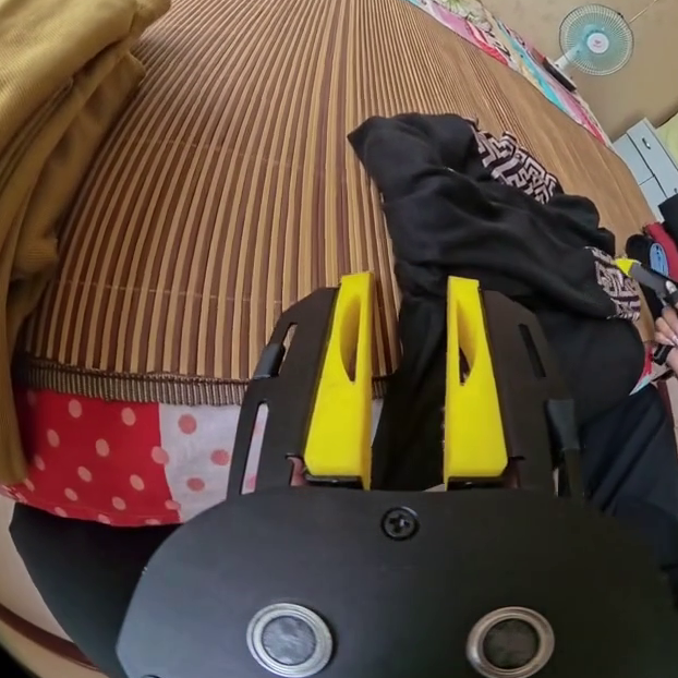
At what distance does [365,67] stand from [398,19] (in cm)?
40.1

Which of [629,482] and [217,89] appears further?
[629,482]

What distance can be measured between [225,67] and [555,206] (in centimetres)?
57.0

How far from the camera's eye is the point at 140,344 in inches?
7.02

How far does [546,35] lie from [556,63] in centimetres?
25.5

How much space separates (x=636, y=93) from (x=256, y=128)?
3.135m

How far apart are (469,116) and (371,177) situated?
13.86 inches

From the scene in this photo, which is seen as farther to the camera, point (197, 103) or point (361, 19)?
point (361, 19)

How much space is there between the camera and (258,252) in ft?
0.728

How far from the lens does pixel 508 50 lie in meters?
0.839

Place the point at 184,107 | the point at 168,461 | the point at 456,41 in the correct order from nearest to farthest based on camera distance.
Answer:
1. the point at 168,461
2. the point at 184,107
3. the point at 456,41

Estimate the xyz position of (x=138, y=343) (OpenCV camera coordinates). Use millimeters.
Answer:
(-127, 8, 178)

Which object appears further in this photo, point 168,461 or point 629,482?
point 629,482

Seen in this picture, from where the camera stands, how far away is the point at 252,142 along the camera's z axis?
0.244 metres

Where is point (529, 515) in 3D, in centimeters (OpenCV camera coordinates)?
(3.3, 3.6, 4.7)

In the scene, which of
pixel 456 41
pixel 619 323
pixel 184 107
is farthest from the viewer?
pixel 456 41

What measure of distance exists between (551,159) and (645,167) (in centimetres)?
248.2

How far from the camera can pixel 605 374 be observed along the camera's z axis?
1.171 feet

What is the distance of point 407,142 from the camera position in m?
0.257

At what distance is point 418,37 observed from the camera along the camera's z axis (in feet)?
1.577

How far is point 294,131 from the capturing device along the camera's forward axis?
0.862 ft

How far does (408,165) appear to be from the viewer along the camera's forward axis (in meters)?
0.253

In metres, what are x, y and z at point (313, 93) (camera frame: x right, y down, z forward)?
(-0.046, -0.279, 0.289)
